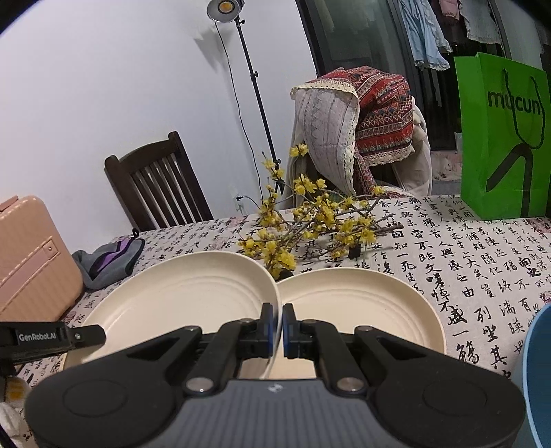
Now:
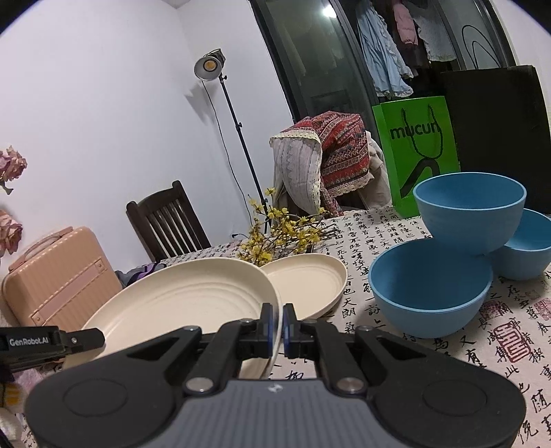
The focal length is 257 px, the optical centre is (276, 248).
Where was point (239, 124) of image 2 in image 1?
[255, 73]
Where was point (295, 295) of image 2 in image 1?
hidden
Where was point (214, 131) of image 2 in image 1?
[225, 80]
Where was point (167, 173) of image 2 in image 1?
[163, 122]
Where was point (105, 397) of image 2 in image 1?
on the gripper
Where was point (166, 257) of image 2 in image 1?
[152, 227]
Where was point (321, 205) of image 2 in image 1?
[353, 176]
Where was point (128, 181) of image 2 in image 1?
[111, 131]
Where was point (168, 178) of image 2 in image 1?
[163, 128]
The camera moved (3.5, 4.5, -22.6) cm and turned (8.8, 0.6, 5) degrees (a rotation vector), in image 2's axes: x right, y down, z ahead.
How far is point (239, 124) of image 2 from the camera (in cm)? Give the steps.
Match in image 1: (255, 73)
Lens distortion: too large to triangulate
Estimated depth ≈ 165.6 cm
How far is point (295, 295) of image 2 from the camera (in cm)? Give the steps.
Match in image 1: hidden, so can't triangulate
Estimated depth ≈ 42.7 cm
